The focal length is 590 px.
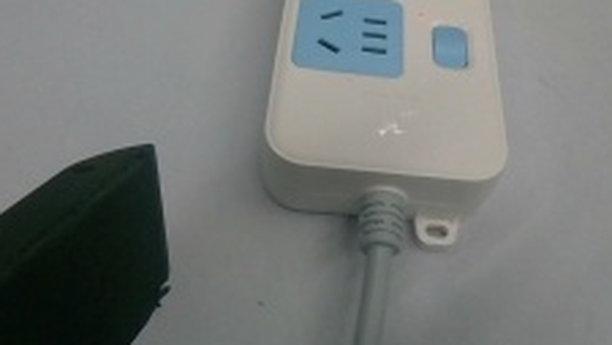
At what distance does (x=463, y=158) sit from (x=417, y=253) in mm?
35

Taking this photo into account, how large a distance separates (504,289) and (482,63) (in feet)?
0.239

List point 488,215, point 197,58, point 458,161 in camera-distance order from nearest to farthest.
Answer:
point 458,161, point 488,215, point 197,58

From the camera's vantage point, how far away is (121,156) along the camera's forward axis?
8.9 centimetres

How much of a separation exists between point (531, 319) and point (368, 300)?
52mm

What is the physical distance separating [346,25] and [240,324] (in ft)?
0.321

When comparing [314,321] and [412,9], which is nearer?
[314,321]

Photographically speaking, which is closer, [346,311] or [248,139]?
[346,311]

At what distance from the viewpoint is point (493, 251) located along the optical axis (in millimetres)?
185

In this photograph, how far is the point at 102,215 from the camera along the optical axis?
79mm

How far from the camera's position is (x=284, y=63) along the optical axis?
18.5 centimetres

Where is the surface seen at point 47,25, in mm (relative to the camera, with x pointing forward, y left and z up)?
(225, 92, 53)

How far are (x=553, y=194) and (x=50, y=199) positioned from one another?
0.166 metres

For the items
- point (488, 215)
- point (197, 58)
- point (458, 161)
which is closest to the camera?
point (458, 161)

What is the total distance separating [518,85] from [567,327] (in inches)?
3.69

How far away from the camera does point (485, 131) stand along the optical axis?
0.175m

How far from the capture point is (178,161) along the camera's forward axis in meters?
0.197

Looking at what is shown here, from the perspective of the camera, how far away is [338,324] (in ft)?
0.566

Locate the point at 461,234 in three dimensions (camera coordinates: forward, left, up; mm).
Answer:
(188, -50, -20)

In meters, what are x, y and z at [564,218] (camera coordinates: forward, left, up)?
(0.191, -0.087, -0.016)

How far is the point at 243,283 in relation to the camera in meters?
0.178

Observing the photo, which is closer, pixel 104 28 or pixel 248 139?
pixel 248 139

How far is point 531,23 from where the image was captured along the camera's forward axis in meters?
0.237
